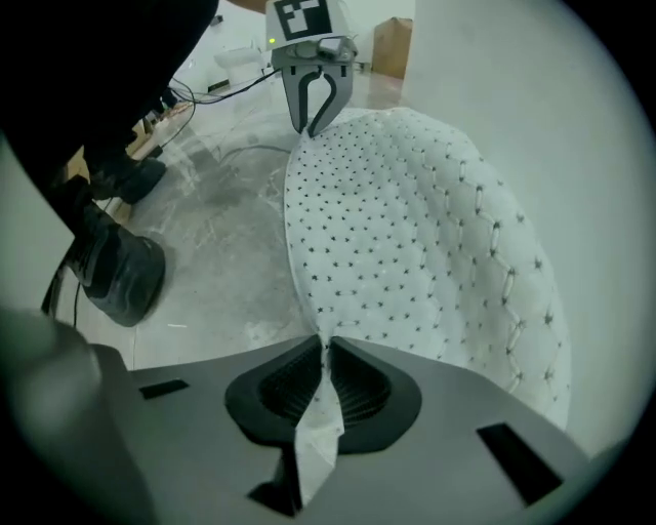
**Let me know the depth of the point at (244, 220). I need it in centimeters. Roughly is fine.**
About 15 centimeters

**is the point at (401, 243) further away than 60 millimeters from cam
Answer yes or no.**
Yes

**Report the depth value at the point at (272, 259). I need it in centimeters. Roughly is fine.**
About 14 centimeters

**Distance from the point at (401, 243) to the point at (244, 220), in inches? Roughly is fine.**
About 6 inches

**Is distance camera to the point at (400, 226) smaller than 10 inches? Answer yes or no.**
Yes

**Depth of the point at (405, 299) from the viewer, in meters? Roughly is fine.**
About 0.12 meters

